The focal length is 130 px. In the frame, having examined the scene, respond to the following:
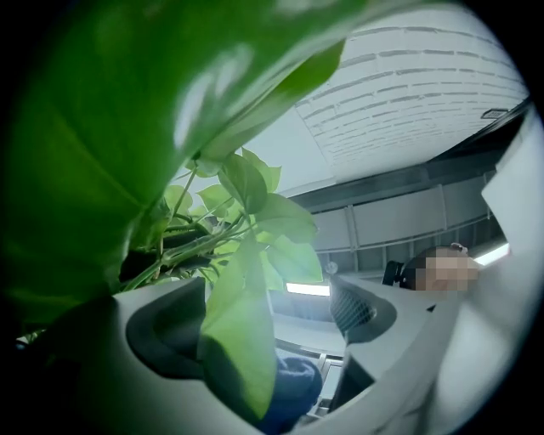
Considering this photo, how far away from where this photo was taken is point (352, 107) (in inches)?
11.73

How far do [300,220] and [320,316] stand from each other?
3.086 m

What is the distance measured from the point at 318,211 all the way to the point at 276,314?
8.895ft

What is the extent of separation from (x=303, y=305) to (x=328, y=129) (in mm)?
3032

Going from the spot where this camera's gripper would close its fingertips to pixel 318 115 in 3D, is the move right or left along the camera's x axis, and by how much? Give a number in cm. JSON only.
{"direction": "right", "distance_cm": 14.9}

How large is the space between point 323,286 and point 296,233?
7.211 feet

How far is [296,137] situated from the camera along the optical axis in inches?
17.87

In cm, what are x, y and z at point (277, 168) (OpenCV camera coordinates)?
(2.2, -14.0, 36.3)

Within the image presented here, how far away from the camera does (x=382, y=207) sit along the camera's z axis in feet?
4.390

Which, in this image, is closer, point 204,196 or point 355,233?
point 204,196

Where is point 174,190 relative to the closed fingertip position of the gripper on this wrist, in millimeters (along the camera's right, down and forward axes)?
(-295, -131, 223)

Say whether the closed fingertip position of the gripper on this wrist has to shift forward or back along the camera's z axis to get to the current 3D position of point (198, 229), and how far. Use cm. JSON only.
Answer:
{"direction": "forward", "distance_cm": 12.0}

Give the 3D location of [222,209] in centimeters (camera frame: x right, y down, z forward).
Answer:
(-12.5, -1.8, 32.5)

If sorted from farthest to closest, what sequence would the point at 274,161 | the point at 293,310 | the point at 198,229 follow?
1. the point at 293,310
2. the point at 274,161
3. the point at 198,229

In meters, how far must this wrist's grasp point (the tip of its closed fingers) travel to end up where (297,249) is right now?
0.235

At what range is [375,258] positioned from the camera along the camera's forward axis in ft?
5.541

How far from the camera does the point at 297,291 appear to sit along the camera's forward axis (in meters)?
2.143

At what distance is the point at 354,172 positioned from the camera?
4.069 feet

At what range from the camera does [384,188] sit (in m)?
1.508

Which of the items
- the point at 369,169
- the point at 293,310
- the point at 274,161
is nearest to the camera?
the point at 274,161

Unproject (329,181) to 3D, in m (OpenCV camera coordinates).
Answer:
(0.640, -0.378, 1.292)

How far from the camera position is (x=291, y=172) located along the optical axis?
880 mm

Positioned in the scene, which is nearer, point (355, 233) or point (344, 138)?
point (344, 138)

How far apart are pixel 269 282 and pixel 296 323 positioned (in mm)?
3027

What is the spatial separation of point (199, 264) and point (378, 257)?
7.973 ft

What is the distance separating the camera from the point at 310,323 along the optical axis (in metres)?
2.248

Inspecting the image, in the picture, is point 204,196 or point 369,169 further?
point 369,169
